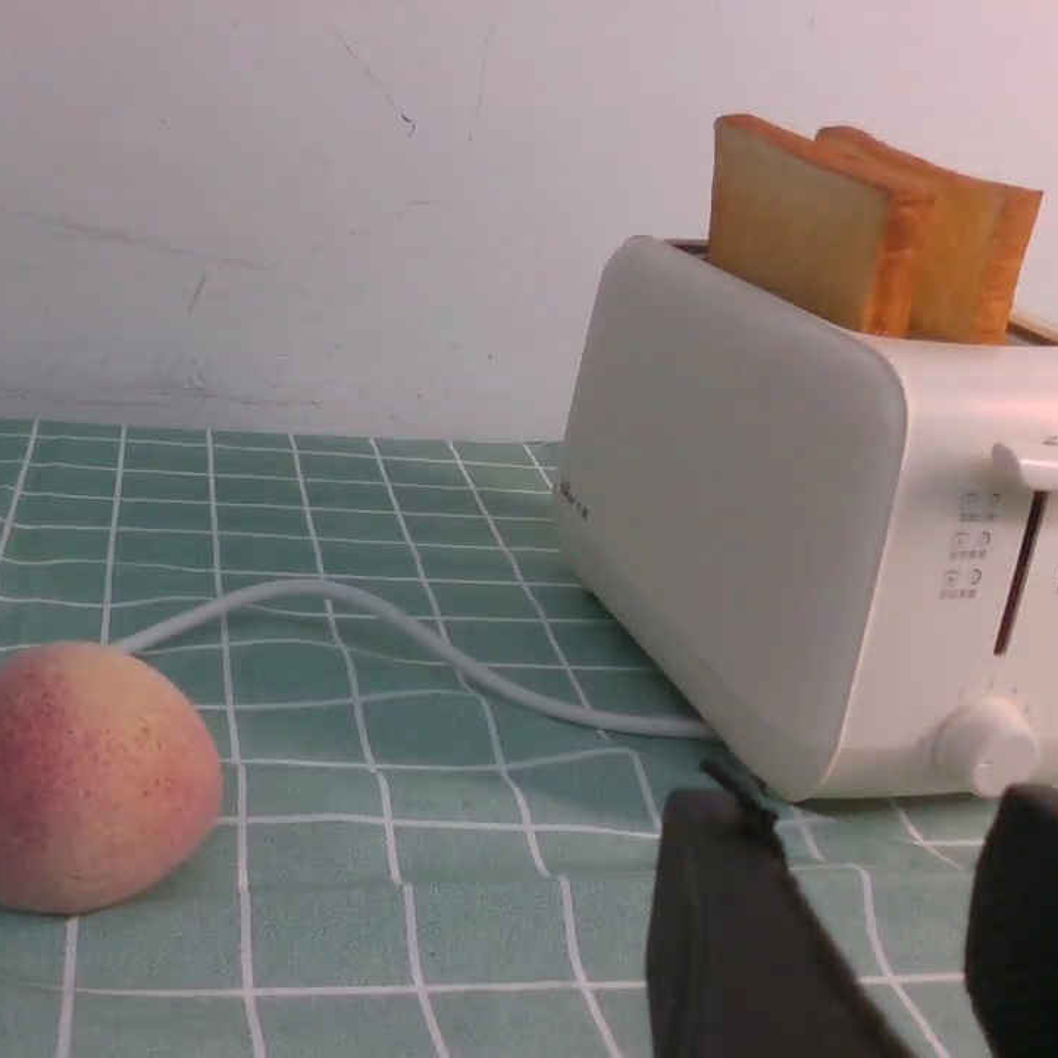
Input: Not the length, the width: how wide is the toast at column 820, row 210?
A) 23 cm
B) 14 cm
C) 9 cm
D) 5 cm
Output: D) 5 cm
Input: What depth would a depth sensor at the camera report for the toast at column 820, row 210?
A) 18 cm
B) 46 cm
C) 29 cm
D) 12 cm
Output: B) 46 cm
